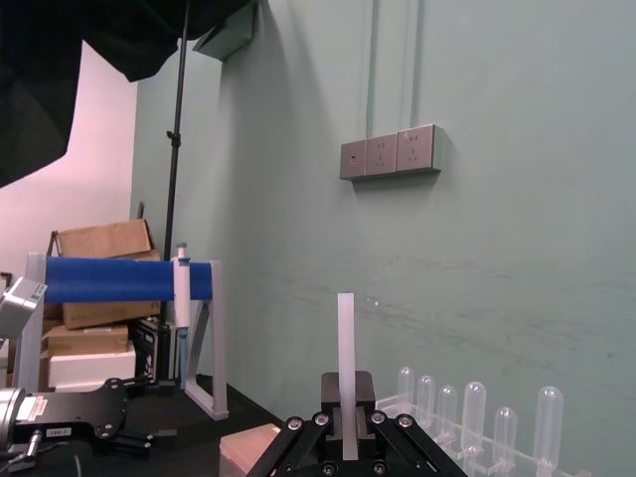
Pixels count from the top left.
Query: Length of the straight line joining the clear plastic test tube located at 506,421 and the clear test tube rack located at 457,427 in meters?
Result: 0.053 m
